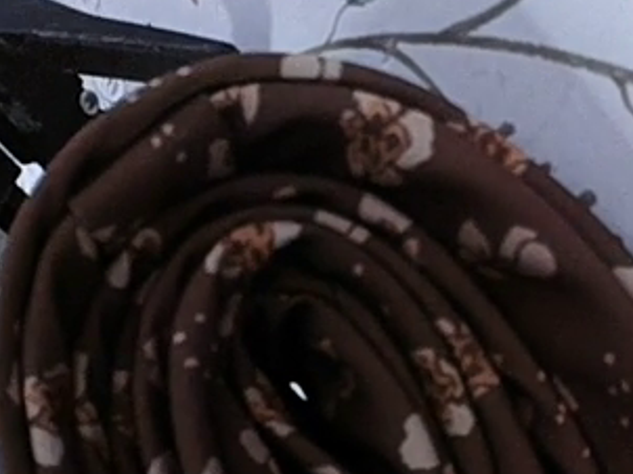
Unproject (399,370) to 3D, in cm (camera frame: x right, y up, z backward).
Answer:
(0.7, -1.1, -6.0)

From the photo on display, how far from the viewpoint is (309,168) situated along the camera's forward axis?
0.067 m

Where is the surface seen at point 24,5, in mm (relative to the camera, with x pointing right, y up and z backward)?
(-59, 47, -132)

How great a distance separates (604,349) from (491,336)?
10 millimetres

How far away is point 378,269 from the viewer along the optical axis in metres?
0.062

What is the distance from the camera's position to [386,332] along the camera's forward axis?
2.42 inches

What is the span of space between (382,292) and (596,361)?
1.9 cm

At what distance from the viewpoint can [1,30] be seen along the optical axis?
127 millimetres

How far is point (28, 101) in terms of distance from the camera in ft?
0.471

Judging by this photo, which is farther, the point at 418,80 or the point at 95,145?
the point at 418,80

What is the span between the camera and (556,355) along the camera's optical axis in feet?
0.197

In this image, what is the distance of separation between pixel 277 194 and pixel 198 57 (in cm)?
6.0

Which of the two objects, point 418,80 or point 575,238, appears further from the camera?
point 418,80

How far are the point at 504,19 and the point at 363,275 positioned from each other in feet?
0.109

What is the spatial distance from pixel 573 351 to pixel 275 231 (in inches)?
1.10

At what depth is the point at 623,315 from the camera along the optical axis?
5.5 cm

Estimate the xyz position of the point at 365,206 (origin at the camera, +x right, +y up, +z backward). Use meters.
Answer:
(0.004, 0.003, -0.064)

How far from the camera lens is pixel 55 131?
15.1 cm

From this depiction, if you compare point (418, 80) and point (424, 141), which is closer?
point (424, 141)

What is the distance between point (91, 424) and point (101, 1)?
0.195 metres

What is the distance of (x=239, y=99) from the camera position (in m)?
0.064
